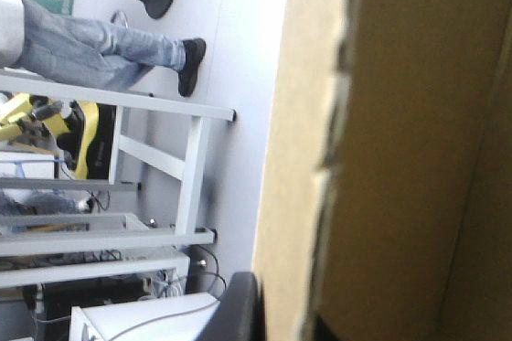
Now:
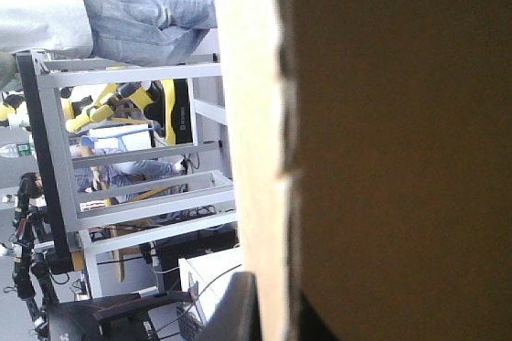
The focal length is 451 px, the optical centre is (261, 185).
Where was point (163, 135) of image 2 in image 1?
[73, 168]
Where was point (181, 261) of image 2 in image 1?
[75, 309]
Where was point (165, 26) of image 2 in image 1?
[107, 52]
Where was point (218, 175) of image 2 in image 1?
[131, 219]
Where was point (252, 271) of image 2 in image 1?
moved
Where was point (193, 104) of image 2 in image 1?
[117, 139]
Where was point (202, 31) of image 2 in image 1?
[146, 67]
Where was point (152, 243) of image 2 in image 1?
[40, 285]
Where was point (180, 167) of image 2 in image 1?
[84, 206]
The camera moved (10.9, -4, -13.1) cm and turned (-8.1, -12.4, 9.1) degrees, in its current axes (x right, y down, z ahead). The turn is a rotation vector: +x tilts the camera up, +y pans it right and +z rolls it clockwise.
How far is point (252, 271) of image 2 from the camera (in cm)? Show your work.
Same point in image 1: it moved, so can't triangulate
Depth by eye ≈ 11.1 cm
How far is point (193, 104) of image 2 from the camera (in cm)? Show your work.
Same point in image 1: (117, 139)
Lens distortion: small
With the camera's turn undone = (117, 139) rotated by (8.1, 12.4, -9.1) degrees = (207, 92)
Parallax in x = 207 - 193 = 14 px
Pixels from centre = 207 - 261 = -54 px
Depth = (focal length * move right - pixels from centre * move ahead) / parallax = (451 * 10.9 - (-54) * (-13.1)) / 14 = (4915.9 - 707.4) / 14 = 4208.5 / 14 = 300.6 cm
